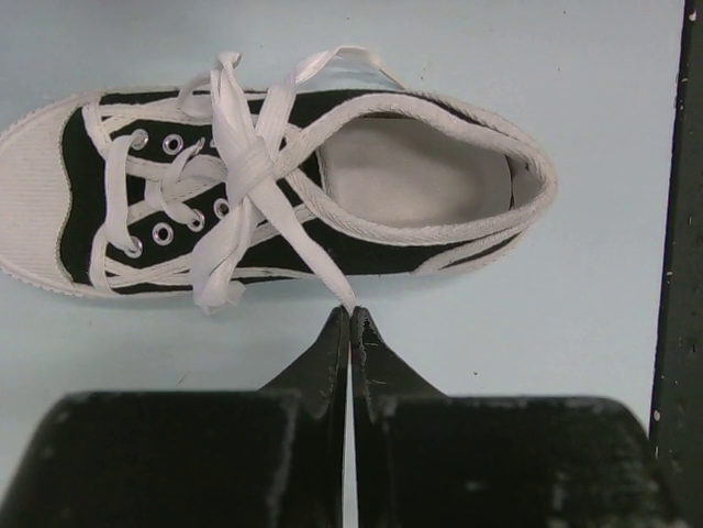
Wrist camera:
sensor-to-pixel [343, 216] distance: 141 mm
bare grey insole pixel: [417, 176]
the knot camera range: 126 mm
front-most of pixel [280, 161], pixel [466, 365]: pixel [280, 161]
